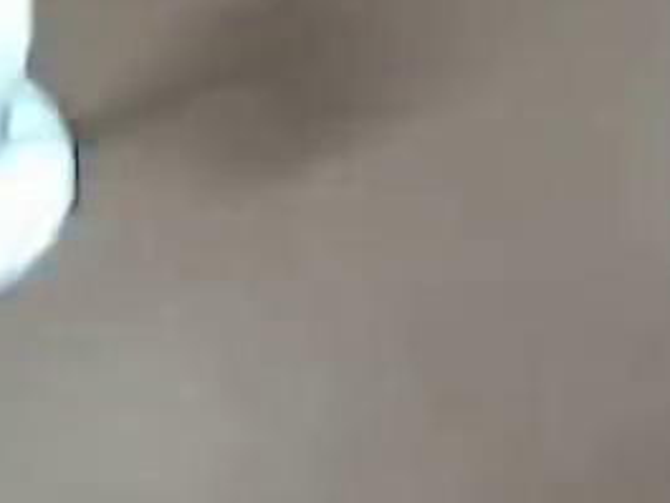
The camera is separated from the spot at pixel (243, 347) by 0.61 meters.
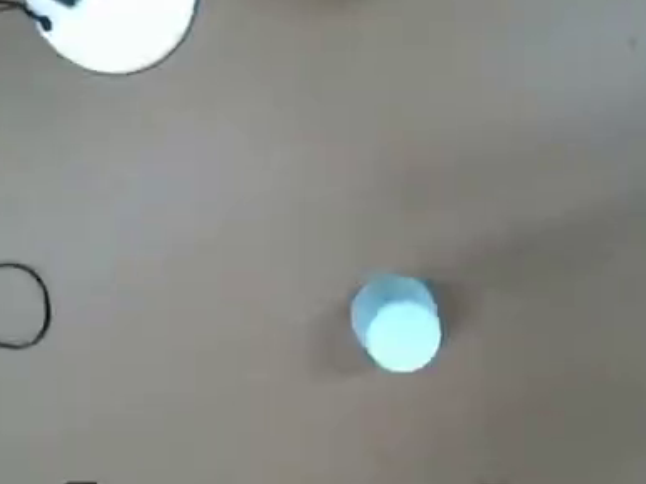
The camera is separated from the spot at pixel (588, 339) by 0.58 meters.
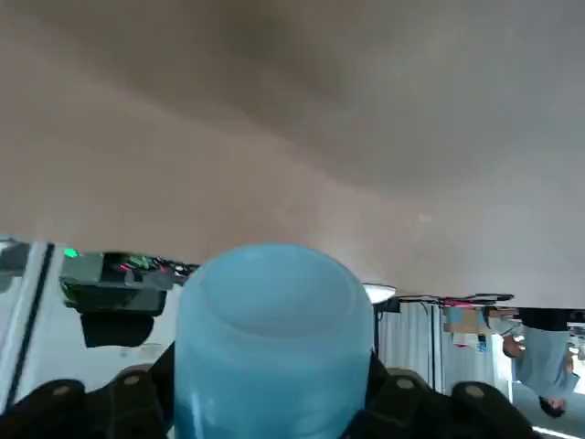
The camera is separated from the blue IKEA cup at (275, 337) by 0.09 meters.
